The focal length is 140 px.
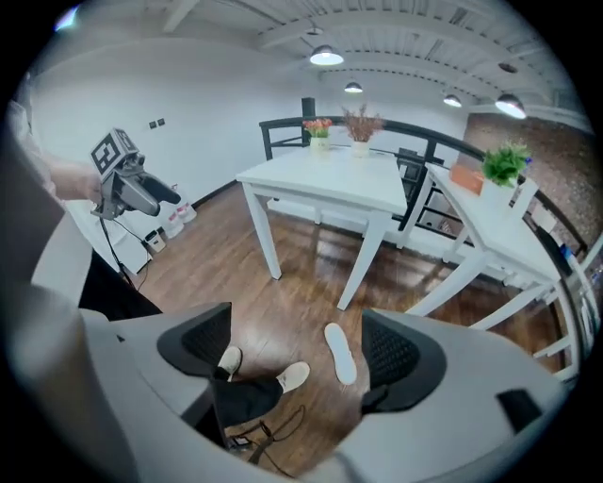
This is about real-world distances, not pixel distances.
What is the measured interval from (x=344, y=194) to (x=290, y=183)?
17.8cm

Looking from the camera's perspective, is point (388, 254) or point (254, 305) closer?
point (254, 305)

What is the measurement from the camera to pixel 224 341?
7.5cm

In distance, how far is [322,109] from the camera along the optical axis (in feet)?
14.581

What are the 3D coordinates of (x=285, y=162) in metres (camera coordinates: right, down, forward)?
(-0.065, -0.359, 0.640)

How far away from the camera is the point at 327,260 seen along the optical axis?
1200 millimetres

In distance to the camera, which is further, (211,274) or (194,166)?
(194,166)

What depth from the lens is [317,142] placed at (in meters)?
0.791

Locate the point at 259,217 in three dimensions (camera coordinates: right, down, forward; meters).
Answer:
(-0.193, -0.097, 0.687)

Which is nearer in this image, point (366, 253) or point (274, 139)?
point (366, 253)

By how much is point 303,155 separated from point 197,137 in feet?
7.311

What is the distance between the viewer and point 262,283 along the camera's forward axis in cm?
106.9

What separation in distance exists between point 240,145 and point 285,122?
1.966 m

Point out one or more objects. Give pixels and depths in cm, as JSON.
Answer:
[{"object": "slipper", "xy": [338, 353], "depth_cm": 68.8}]

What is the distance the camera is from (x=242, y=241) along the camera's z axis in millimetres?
1424

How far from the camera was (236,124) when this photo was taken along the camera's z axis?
7.293 ft

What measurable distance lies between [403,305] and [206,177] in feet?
10.271

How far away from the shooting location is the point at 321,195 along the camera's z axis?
0.419m
